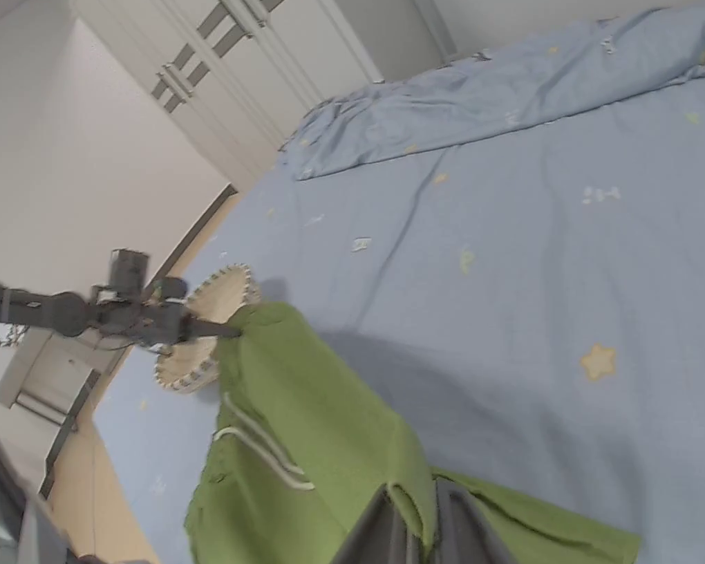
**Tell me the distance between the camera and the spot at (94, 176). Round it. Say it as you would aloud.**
Two hundred forty-four centimetres

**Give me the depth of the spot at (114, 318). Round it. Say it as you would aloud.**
Forty-five centimetres

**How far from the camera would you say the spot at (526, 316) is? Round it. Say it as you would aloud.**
Thirty-five centimetres

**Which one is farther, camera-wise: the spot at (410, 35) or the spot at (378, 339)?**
The spot at (410, 35)

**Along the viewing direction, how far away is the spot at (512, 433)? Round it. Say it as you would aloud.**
Twenty-eight centimetres

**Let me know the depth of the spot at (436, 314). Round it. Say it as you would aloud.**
Forty-three centimetres

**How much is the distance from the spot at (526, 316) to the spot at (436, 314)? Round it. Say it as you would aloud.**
Eleven centimetres

